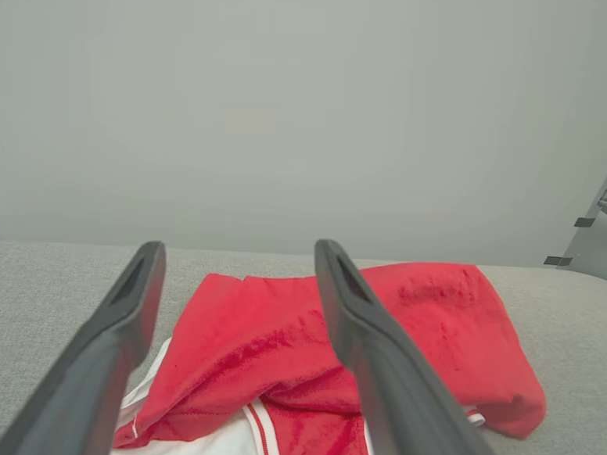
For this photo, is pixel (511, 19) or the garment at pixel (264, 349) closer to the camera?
garment at pixel (264, 349)
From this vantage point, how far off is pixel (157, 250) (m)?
0.095
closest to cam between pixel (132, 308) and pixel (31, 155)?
pixel (132, 308)
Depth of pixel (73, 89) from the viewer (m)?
0.553
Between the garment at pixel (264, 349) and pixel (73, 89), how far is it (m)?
0.540
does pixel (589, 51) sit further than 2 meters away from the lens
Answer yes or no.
no
